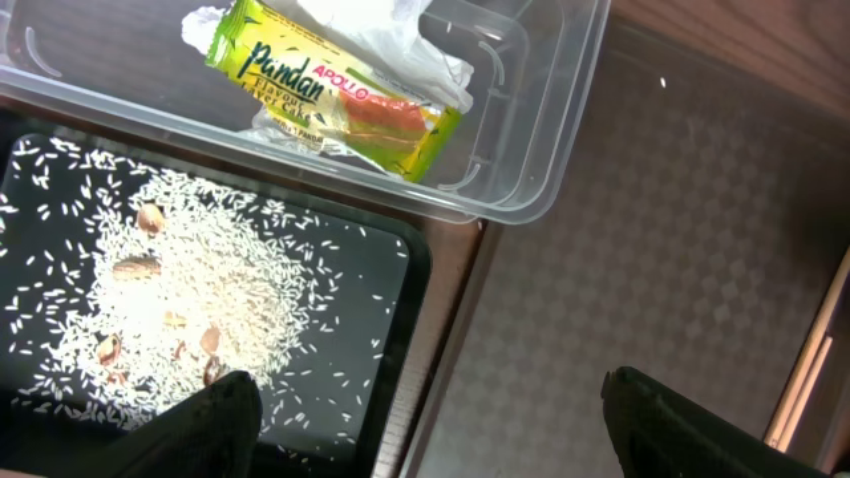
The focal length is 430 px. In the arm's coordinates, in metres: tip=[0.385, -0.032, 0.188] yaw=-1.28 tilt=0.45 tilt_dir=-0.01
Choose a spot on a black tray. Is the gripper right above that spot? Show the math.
Black tray: pixel (388, 274)
Going straight down, the gripper lands at: (385, 282)
Offset right in the image ≈ 0.002 m
Offset up in the image ≈ 0.006 m
Image right, in the arm's axes = (cos(yaw), sin(yaw)) = (cos(-1.28), sin(-1.28)) = (0.287, -0.958)
Image up, in the arm's axes = (-sin(yaw), cos(yaw)) = (0.958, 0.287)
Move = offset right × image right + offset up × image up = 0.002 × (0.287, -0.958) + 0.006 × (0.958, 0.287) = (0.006, 0.000) m
New position = tip + move = (0.385, -0.032) + (0.006, 0.000) = (0.391, -0.032) m
Distance to move = √(0.006² + 0.000²) = 0.006 m
Lined up (within 0.02 m)? 0.006 < 0.02, so yes
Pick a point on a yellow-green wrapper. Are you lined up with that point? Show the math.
Yellow-green wrapper: pixel (332, 100)
Going straight down, the gripper lands at: (385, 282)
Offset right in the image ≈ -0.033 m
Offset up in the image ≈ 0.110 m
Image right, in the arm's axes = (cos(yaw), sin(yaw)) = (cos(-1.28), sin(-1.28)) = (0.287, -0.958)
Image up, in the arm's axes = (-sin(yaw), cos(yaw)) = (0.958, 0.287)
Move = offset right × image right + offset up × image up = -0.033 × (0.287, -0.958) + 0.110 × (0.958, 0.287) = (0.096, 0.063) m
New position = tip + move = (0.385, -0.032) + (0.096, 0.063) = (0.481, 0.031) m
Distance to move = √(0.096² + 0.063²) = 0.115 m
Lined up (within 0.02 m)? 0.115 ≥ 0.02, so no
